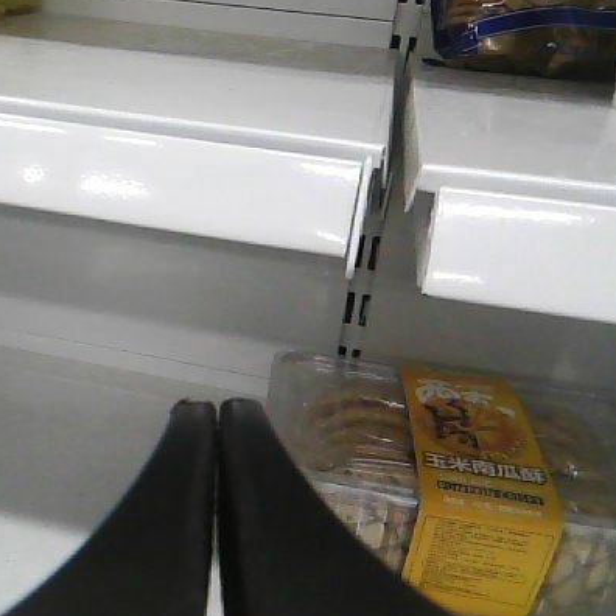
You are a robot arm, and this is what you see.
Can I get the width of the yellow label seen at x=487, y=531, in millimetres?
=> It measures about 72 mm.
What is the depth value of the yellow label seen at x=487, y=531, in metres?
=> The camera is 0.407 m from the yellow label seen at x=487, y=531.
